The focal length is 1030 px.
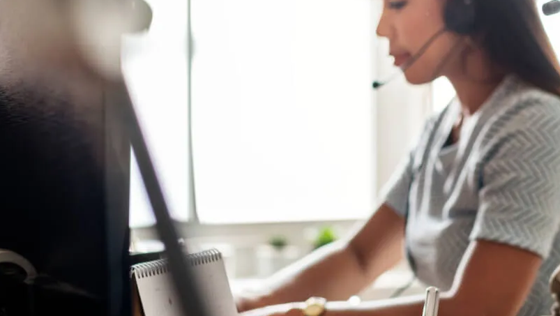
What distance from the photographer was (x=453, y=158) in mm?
1899

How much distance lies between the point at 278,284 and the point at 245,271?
97cm

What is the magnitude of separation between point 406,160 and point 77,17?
5.35ft

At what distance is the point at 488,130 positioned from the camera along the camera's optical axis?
1.75m

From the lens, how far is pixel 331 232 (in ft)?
9.51

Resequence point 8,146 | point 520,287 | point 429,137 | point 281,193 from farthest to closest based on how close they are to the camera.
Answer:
point 281,193, point 429,137, point 520,287, point 8,146

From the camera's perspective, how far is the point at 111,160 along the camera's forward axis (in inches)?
28.3

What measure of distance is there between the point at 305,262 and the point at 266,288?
0.13 metres

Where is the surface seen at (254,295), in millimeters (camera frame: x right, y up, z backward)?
(-49, -262, -1962)

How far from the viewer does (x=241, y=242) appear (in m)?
2.98

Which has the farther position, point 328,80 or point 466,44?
point 328,80

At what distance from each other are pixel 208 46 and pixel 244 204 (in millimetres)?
499

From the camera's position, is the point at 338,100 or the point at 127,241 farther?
the point at 338,100

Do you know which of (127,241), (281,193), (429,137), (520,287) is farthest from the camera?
(281,193)

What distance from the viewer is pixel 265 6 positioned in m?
2.94

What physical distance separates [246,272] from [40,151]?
7.08 feet

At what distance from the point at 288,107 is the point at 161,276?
206 centimetres

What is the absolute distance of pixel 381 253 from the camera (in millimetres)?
2118

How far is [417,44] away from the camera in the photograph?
6.28ft

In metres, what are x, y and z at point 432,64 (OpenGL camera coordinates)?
(0.29, 0.18, -1.92)

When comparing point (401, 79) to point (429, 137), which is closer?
point (429, 137)

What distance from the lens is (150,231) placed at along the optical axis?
0.42 metres

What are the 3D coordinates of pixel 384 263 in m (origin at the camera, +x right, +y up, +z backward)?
(0.22, -0.22, -2.13)
